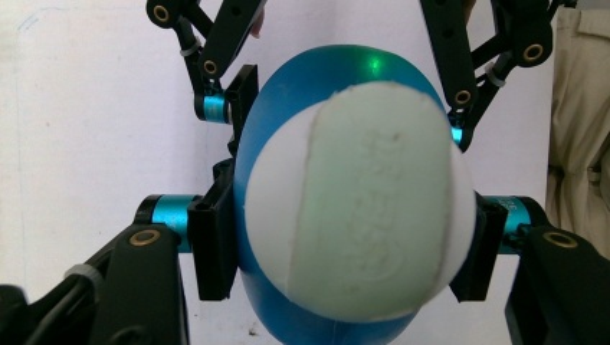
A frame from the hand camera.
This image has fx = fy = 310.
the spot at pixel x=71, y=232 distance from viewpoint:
12 inches
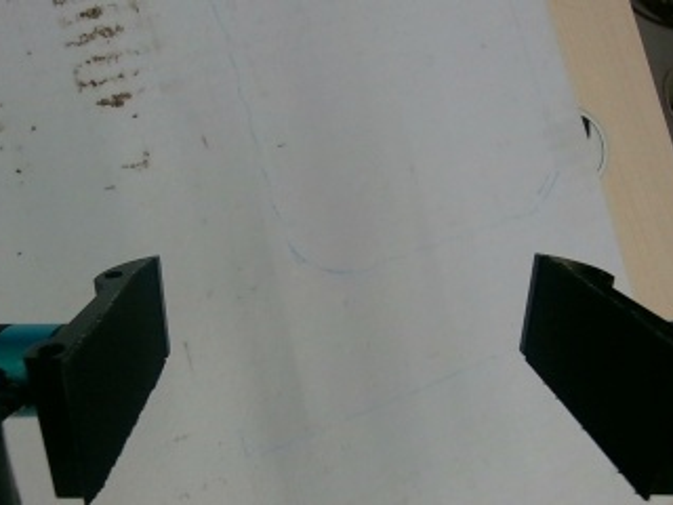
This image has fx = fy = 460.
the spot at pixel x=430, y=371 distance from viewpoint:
10 inches
